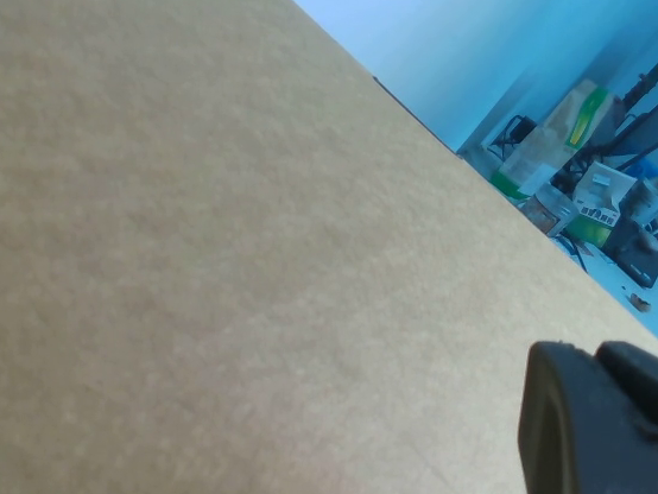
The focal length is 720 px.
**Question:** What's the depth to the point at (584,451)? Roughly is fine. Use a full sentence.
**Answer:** Looking through the camera, the point at (584,451) is about 0.09 metres away.

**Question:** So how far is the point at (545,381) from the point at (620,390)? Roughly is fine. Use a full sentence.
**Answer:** distance from the point at (545,381) to the point at (620,390) is roughly 0.01 metres

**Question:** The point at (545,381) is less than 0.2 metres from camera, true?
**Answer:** yes

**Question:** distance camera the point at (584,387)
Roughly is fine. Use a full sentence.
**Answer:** The point at (584,387) is at a depth of 0.10 metres.

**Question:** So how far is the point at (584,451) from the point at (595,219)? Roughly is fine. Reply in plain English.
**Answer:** Straight-line distance, the point at (584,451) to the point at (595,219): 1.15 metres.

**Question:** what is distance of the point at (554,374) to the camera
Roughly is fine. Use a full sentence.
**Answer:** The point at (554,374) is at a depth of 0.11 metres.

